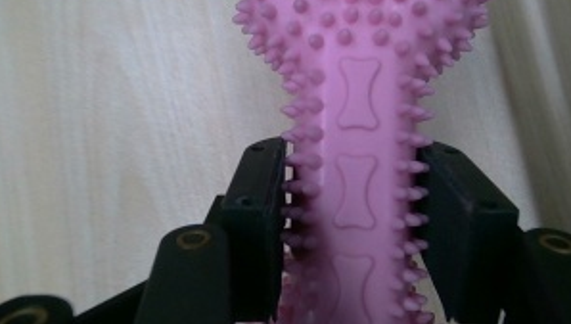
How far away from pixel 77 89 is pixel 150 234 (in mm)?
56

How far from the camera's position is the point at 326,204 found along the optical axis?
0.074m

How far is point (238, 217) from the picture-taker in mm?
68

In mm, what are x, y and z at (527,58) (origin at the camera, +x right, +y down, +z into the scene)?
(76, -32, 124)

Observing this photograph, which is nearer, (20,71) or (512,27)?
(512,27)

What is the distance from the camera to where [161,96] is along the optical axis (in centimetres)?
14.1

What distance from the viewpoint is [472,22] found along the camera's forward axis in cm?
7.4

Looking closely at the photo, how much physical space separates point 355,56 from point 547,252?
0.043 metres

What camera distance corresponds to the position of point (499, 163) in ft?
0.409

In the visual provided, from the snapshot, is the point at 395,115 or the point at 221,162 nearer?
the point at 395,115

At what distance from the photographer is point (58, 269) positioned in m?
0.144

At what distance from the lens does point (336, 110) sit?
0.073m

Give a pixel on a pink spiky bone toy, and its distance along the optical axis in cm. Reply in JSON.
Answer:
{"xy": [359, 92], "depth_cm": 7.3}

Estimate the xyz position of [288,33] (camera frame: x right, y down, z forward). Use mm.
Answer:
(1, -23, 75)

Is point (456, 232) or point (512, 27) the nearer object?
point (456, 232)

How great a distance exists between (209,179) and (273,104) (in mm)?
32

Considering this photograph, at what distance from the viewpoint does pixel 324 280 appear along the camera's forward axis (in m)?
0.074

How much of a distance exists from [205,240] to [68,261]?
100 mm
